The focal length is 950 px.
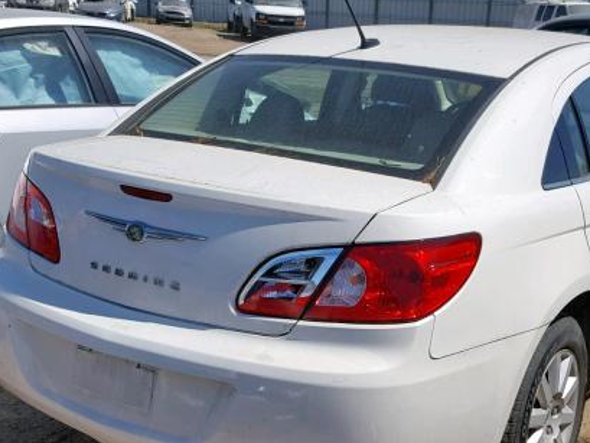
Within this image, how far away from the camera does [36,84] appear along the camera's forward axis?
17.1 ft

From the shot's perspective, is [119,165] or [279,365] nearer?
[279,365]

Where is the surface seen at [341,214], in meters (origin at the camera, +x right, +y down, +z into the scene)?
(0.13, -0.02, 2.64)

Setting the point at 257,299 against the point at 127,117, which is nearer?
the point at 257,299

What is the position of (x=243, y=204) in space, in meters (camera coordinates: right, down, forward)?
(-0.15, -0.05, 2.73)

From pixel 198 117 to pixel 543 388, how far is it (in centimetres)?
161

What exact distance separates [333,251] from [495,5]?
41401 millimetres

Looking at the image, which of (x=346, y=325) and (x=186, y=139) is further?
(x=186, y=139)

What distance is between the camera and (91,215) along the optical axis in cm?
301

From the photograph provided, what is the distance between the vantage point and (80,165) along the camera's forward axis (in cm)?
311

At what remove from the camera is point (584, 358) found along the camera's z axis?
3.45 meters

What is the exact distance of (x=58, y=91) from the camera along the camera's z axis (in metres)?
5.30

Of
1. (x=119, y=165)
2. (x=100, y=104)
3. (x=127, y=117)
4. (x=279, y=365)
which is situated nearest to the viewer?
(x=279, y=365)

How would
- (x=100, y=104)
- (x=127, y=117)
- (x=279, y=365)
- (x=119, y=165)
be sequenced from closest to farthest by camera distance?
(x=279, y=365) → (x=119, y=165) → (x=127, y=117) → (x=100, y=104)

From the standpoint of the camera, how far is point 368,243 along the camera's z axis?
261 cm

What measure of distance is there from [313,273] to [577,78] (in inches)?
61.6

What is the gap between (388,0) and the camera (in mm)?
45645

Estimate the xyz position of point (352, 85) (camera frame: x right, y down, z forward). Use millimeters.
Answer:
(212, -496, 3488)

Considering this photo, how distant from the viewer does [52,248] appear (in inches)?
123

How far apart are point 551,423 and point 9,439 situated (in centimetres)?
216

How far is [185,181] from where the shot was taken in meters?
2.87

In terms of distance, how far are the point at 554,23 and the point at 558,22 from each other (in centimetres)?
9

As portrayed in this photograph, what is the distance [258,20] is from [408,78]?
35.4 meters
